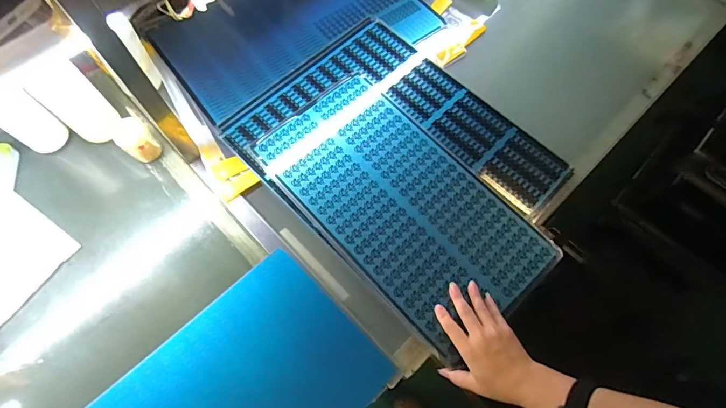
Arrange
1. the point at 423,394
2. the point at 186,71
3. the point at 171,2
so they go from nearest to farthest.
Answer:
the point at 171,2 < the point at 186,71 < the point at 423,394

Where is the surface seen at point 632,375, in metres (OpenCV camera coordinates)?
(0.838, 0.536, 1.229)

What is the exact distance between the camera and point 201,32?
2.657 ft

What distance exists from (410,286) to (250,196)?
0.31m

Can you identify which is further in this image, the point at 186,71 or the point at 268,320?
the point at 186,71

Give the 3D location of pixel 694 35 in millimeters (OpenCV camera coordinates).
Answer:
(665, -338, 791)

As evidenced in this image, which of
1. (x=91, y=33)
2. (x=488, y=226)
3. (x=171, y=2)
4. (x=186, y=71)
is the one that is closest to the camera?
(x=91, y=33)

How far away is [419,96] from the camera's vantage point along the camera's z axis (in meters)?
0.75

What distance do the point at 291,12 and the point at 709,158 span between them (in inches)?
42.39

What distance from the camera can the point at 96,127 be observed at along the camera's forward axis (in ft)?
2.27

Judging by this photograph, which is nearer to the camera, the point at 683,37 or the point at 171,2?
the point at 171,2

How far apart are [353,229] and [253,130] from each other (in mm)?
260

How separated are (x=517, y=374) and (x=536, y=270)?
19.0 cm

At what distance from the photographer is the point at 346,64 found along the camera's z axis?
0.77m

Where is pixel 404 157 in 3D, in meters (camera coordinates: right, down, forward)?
(0.073, -0.082, 0.700)

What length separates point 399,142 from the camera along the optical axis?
0.71 meters

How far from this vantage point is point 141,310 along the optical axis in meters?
0.61

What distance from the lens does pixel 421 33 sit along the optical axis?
81.9cm

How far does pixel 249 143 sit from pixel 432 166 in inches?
12.83

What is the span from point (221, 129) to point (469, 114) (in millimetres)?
458

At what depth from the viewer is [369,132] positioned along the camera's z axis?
2.350 ft

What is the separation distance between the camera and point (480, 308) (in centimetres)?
56.9

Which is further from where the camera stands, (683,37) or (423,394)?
(423,394)
